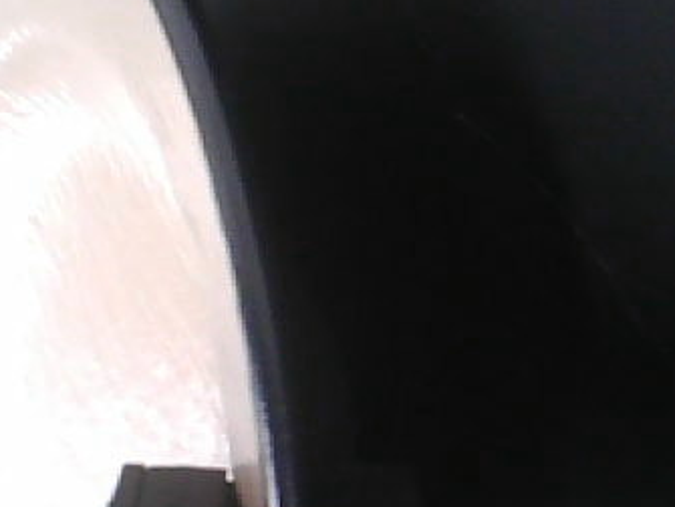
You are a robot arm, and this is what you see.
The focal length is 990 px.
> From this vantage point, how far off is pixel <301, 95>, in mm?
184
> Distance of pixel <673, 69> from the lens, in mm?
134
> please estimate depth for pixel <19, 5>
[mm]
169
